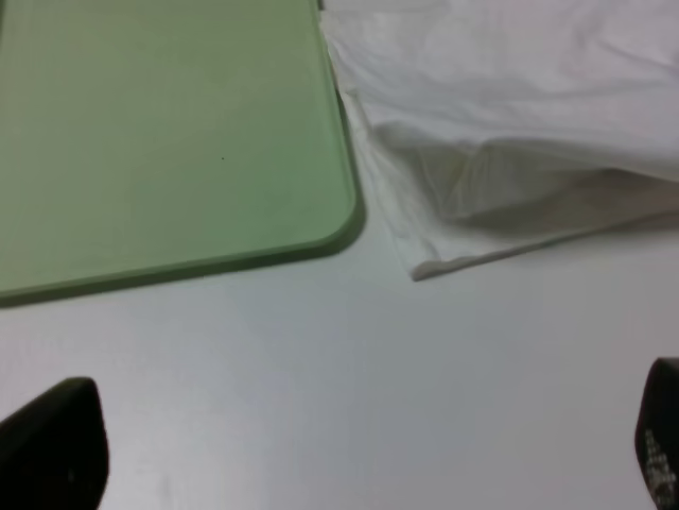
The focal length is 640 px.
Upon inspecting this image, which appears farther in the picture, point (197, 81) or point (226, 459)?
point (197, 81)

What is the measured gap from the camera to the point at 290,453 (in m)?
0.345

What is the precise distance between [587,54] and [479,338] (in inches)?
7.60

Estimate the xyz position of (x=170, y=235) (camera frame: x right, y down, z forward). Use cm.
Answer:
(-11.2, -1.5, 41.4)

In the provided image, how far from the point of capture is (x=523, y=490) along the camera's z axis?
330 mm

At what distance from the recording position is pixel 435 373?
362 millimetres

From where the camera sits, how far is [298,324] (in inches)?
15.02

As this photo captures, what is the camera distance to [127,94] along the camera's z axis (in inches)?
18.71

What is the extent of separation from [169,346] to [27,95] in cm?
23.9

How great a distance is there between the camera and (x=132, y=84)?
480mm

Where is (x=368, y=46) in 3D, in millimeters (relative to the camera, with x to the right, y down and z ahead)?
(17, -159, 483)

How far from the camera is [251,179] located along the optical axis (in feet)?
1.419

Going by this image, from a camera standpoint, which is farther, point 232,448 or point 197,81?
point 197,81

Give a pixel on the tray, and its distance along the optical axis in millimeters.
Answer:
(160,139), 453 millimeters

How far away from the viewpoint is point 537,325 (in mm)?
368

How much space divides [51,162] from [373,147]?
22.2 cm

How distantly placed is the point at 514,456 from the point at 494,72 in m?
0.223

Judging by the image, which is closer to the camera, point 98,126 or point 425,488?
point 425,488
